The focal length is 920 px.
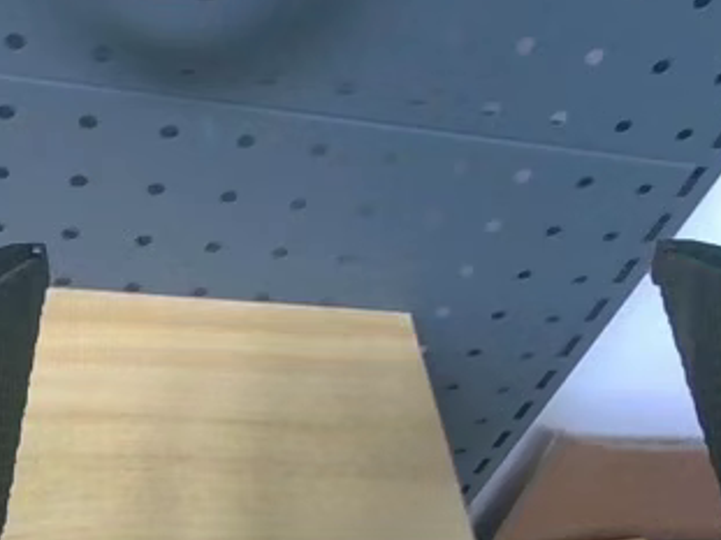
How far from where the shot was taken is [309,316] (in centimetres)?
35.2

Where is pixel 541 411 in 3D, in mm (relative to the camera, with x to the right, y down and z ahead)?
(83, 65, 445)

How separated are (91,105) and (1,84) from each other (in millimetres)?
27

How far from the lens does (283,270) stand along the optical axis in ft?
1.102

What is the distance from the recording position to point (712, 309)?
9.9 cm

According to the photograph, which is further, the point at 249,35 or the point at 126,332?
the point at 126,332

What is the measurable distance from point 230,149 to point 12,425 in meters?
0.204

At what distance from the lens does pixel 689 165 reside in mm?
329

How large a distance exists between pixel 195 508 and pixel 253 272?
8.8cm

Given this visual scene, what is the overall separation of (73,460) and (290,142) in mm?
120

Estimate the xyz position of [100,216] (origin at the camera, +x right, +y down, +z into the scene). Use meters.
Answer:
(-0.087, -0.018, 0.300)

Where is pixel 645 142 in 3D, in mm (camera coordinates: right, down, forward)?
(95, -43, 315)

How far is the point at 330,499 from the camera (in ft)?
0.993

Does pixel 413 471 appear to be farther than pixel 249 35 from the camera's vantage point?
Yes

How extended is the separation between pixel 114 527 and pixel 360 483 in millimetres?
82

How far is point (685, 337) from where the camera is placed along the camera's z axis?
0.106 metres

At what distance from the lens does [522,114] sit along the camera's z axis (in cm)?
29.5

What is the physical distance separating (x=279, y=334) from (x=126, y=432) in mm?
71

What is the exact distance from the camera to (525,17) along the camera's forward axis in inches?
10.38

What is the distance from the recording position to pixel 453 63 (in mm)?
272
